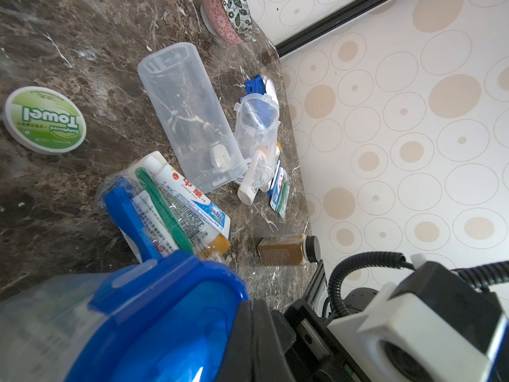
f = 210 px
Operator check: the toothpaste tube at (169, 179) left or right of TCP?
Should be left.
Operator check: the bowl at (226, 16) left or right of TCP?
Should be left.
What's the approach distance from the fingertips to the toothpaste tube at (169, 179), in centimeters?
11.2 cm in the pointing direction.
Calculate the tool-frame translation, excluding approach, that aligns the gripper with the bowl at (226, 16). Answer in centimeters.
Go 3.6 cm left and 16.5 cm up.
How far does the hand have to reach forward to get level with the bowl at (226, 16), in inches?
Around 13.7 in forward.
